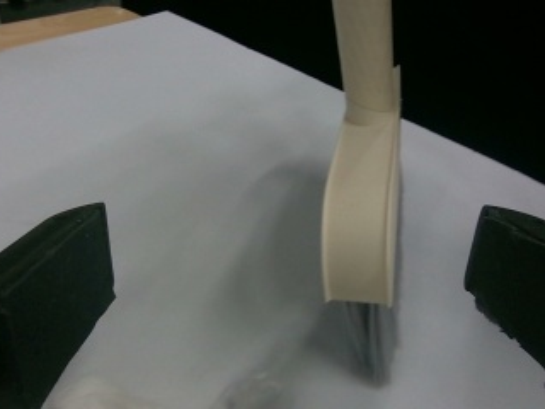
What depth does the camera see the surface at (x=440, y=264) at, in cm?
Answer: 23.5 cm or so.
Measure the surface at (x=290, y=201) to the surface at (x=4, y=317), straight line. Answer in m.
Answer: Straight line: 0.199 m.
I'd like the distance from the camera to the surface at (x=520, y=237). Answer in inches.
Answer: I'd say 2.9 in.
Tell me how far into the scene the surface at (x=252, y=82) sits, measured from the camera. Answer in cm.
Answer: Roughly 35.6 cm from the viewpoint.
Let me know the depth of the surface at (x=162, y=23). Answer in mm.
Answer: The surface at (x=162, y=23) sits about 420 mm away.
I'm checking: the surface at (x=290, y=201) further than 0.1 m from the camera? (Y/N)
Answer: Y
